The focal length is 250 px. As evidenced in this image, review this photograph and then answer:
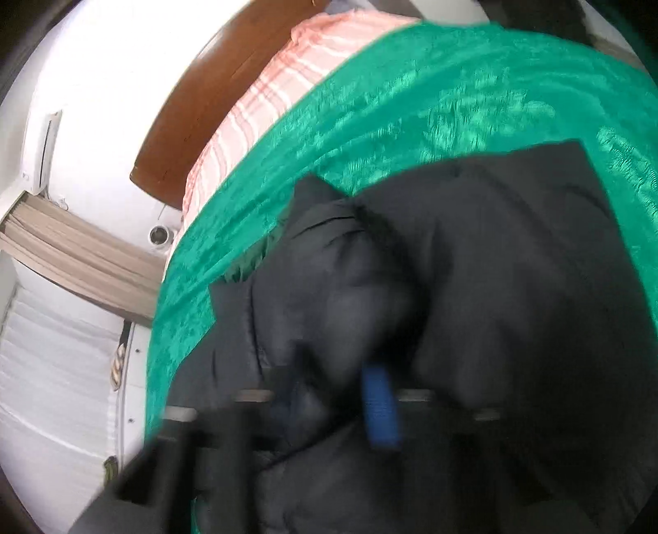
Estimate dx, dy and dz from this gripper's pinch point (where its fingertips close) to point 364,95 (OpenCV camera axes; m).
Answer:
(0.059, -0.380, 0.254)

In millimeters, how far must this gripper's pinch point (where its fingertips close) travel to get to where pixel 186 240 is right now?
998

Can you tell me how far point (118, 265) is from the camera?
1.712m

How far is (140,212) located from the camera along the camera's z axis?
1.710m

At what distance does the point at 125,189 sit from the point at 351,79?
2.019 meters

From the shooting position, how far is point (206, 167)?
3.887ft

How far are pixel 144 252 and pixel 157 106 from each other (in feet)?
4.736

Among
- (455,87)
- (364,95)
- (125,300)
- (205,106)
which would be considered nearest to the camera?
(455,87)

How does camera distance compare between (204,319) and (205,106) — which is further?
(205,106)

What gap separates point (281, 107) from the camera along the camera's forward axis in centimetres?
90.5

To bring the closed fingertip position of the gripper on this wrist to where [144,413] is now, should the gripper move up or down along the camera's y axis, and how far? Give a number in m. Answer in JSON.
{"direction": "down", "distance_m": 1.019}

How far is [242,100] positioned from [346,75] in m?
0.874

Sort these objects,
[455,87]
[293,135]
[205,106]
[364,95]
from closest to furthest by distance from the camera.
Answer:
[455,87] < [364,95] < [293,135] < [205,106]

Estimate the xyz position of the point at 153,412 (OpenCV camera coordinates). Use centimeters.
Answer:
(-55.3, 40.4, 57.3)

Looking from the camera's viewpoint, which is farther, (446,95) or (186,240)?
(186,240)

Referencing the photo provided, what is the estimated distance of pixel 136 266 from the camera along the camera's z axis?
6.188 ft

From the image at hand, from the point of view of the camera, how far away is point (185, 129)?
1.263m

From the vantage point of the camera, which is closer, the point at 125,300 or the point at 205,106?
the point at 205,106

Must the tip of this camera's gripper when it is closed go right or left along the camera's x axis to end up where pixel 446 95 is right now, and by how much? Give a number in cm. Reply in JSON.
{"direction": "right", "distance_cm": 14.1}

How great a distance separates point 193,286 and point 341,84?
25.05 inches

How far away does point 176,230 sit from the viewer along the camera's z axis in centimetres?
194.1

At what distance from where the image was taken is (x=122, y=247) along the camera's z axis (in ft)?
5.993

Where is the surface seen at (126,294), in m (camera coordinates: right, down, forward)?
(-1.783, 0.113, 1.693)

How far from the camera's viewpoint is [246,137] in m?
0.993

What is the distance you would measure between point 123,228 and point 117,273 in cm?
42.8

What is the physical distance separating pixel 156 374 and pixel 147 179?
1.616 metres

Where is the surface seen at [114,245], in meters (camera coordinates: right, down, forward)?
(-2.045, -0.339, 1.743)
